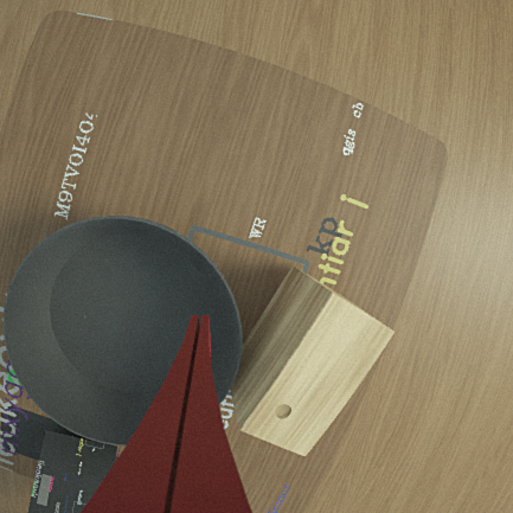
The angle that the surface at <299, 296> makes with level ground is 90°.
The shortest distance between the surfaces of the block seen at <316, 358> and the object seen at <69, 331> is 0.007 m.
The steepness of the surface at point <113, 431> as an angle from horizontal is 86°.
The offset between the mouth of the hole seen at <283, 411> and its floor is 0.003 m.
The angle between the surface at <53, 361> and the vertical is 26°.
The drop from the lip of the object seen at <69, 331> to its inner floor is 0.044 m.
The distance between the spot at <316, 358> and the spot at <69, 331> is 0.151 m.
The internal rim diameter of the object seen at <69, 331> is 0.125 m.
